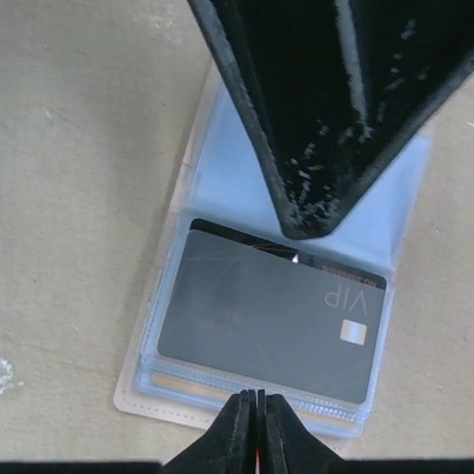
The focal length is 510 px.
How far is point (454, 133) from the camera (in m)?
0.248
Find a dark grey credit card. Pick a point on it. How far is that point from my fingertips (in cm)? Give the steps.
Where the fingertips would meet: pixel (256, 414), depth ≈ 14.6 cm
Dark grey credit card: pixel (274, 312), depth ≈ 19.9 cm
Ahead = object depth - fingertip depth = 19.9 - 14.6 = 5.3 cm
Right of the fingertips ≈ 0.6 cm
Down from the fingertips ≈ -2.7 cm
Distance = √(ahead² + right² + down²) = √(5.3² + 0.6² + (-2.7)²) = 6.0 cm
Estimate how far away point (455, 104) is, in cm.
24.9
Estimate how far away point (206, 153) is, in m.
0.202
